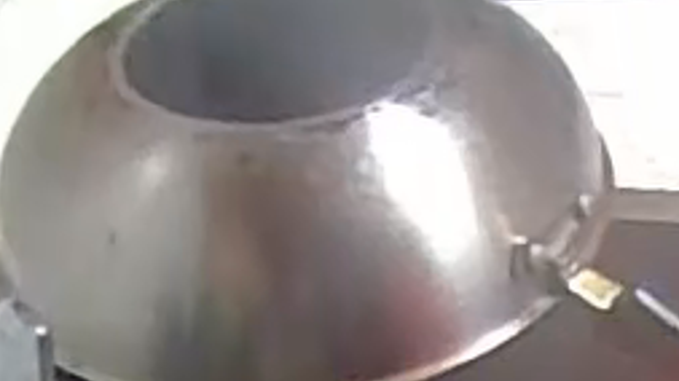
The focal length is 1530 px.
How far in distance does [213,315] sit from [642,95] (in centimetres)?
49.7

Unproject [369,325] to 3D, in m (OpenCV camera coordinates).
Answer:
(0.013, 0.060, 0.677)

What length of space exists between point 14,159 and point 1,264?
0.05 m

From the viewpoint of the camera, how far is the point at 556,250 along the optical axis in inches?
27.03

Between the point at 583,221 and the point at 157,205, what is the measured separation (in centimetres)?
19.1

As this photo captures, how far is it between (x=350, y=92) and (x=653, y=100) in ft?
1.36

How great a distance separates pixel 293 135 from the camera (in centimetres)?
65.5

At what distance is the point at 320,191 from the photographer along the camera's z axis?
656 mm

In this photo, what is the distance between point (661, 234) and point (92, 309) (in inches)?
11.63

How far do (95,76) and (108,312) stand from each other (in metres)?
0.15

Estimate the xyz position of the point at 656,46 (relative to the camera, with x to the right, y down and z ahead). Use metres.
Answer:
(0.212, -0.096, 1.010)

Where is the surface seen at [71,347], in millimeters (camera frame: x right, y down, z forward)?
(-115, 67, 671)

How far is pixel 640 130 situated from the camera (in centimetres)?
110.5

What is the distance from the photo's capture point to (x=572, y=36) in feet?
3.27

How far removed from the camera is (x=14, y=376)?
556mm

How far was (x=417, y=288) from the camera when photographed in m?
0.67

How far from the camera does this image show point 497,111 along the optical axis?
26.95 inches

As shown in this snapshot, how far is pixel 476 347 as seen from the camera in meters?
0.68
